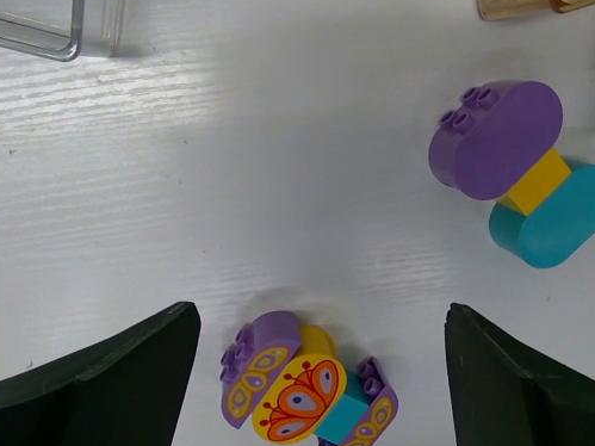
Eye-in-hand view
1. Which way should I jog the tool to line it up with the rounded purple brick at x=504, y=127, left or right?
right
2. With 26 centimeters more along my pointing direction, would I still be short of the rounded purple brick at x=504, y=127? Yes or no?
no
